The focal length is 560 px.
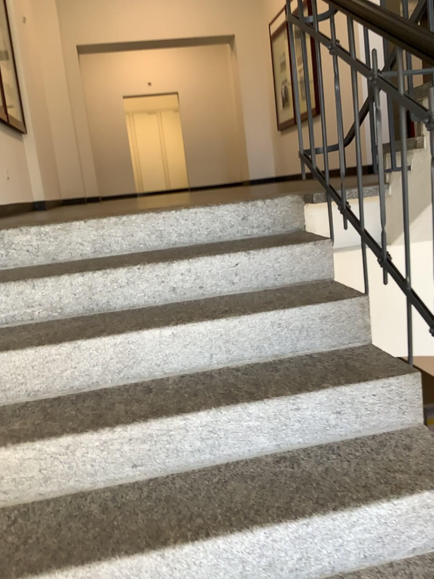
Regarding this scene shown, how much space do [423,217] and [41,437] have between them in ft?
4.23

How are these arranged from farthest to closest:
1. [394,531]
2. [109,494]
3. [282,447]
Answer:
[282,447] → [109,494] → [394,531]

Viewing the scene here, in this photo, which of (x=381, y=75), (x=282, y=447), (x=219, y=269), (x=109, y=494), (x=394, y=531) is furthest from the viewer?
(x=219, y=269)

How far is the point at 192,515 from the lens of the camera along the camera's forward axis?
1.28m

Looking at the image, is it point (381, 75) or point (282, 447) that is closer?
point (282, 447)

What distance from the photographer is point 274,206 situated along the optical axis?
92.4 inches

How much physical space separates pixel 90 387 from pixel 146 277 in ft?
1.51

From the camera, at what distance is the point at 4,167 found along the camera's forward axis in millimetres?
4508

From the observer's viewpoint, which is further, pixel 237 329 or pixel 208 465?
pixel 237 329

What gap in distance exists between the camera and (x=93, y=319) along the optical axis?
6.18 feet

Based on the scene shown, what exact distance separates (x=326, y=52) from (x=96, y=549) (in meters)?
1.75

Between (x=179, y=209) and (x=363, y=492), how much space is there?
1.42 meters

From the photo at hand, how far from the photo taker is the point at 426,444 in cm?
146

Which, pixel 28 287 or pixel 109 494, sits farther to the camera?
pixel 28 287

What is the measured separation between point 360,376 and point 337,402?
12 cm

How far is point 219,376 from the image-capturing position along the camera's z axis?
5.46 ft

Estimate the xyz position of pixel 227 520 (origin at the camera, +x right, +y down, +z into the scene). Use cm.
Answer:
(2, 51, 125)

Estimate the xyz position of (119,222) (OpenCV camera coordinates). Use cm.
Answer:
(-39, -27, 228)

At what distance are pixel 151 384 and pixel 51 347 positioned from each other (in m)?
0.31

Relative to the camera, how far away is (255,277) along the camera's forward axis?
6.69 ft

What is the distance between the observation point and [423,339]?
2.27 meters

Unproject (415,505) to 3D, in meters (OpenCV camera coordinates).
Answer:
(0.45, 0.49, 1.28)

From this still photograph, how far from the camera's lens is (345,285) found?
227 centimetres
